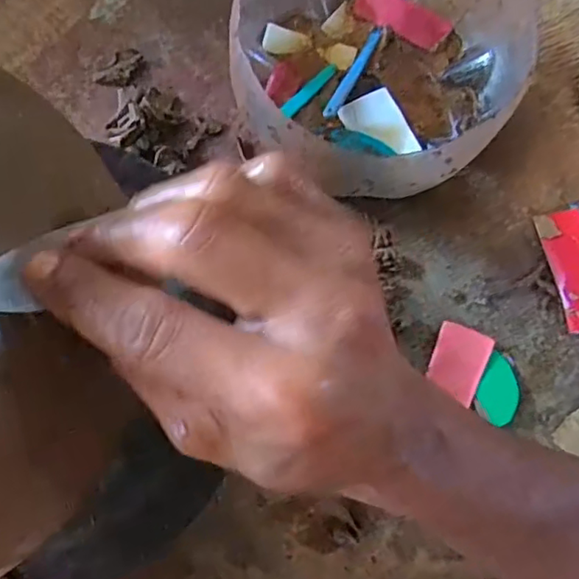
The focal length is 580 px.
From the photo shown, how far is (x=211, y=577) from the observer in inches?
19.39

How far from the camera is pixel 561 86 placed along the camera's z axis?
60.0cm

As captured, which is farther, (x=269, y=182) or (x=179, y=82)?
(x=179, y=82)

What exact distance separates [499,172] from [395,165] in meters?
0.168

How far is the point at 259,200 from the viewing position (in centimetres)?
18.4

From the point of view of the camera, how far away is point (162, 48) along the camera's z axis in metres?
0.582

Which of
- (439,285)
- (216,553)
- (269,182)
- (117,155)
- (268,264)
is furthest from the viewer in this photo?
(439,285)

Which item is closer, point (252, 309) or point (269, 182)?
point (252, 309)

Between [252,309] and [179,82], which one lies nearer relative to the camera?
[252,309]

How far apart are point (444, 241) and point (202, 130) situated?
0.836 feet

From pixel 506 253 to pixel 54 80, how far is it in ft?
1.549

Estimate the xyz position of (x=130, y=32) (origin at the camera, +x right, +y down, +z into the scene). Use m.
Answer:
(-0.163, -0.265, 0.582)

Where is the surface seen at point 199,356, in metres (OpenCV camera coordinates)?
(-0.025, 0.018, 0.159)

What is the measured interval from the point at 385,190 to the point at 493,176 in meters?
0.150

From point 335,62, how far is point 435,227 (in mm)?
191

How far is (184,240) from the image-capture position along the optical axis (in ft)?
0.518

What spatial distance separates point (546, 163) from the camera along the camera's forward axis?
0.575 m

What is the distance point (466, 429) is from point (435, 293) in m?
0.305

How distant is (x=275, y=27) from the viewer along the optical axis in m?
0.557

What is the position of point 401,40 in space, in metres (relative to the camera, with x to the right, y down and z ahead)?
(0.109, -0.246, 0.575)

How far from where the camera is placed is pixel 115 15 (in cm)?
58.4

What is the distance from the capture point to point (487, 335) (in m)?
0.544

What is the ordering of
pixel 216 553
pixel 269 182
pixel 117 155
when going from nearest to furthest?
pixel 269 182 < pixel 117 155 < pixel 216 553
